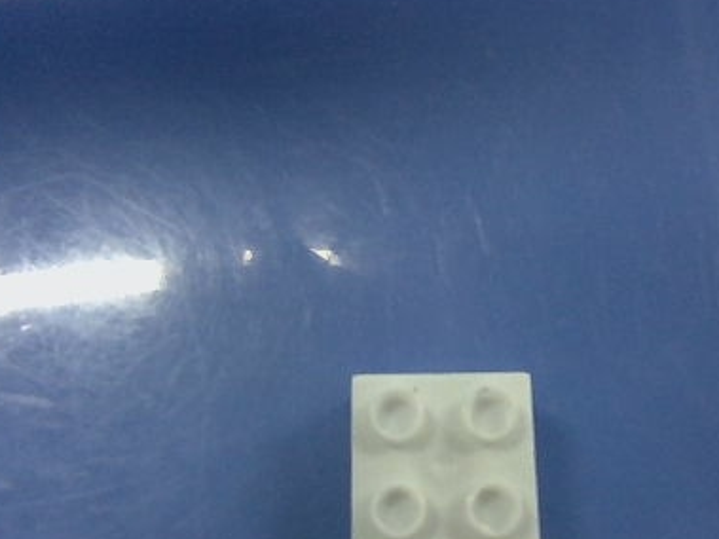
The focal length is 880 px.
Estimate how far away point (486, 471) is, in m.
0.152
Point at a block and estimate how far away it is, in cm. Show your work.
Pixel: (442, 443)
Endpoints: (352, 468), (534, 465)
Span in pixels = √((534 - 352)² + (468 - 465)²) = 182 px
Actual span ≈ 3.1 cm
Distance from the camera = focal length × actual span / span in pixels = 880 × 3.1 / 182 = 15.0 cm
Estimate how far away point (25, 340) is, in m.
0.179
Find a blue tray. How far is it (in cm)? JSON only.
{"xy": [173, 150], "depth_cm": 19.1}
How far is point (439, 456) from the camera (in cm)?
15.2
